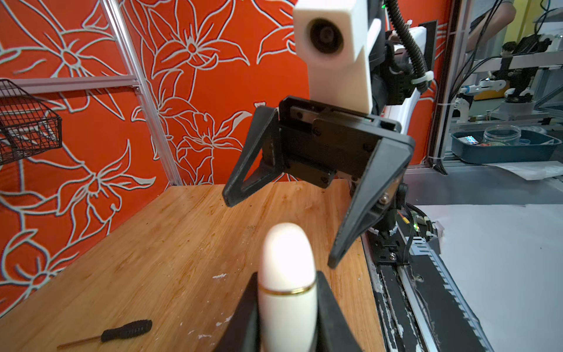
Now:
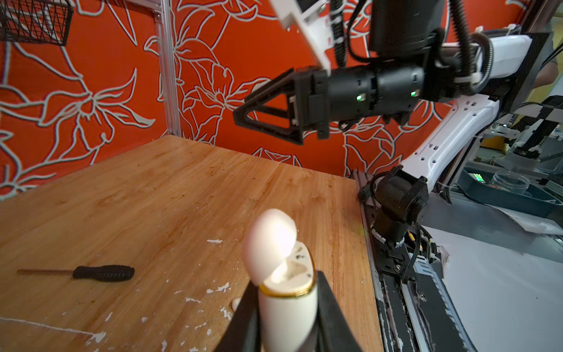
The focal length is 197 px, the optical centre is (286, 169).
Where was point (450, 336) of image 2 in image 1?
[450, 309]
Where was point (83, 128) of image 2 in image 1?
[94, 206]
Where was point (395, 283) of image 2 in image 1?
[393, 271]
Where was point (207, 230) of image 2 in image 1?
[212, 268]
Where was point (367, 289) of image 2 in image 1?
[364, 284]
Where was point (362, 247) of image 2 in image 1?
[358, 244]
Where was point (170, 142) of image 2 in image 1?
[173, 193]
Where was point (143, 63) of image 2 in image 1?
[133, 132]
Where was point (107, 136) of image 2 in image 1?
[116, 205]
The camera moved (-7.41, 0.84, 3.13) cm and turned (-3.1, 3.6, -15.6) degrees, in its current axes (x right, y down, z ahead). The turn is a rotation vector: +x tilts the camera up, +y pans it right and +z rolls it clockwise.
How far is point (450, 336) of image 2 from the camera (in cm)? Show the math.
In image 1: (450, 309)
Lens distortion: small, but non-square pixels can throw off triangulation
Depth by eye ≈ 28.9 cm
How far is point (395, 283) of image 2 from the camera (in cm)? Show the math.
In image 1: (393, 271)
Lens distortion: small, but non-square pixels can throw off triangulation
Depth by eye ≈ 35.3 cm
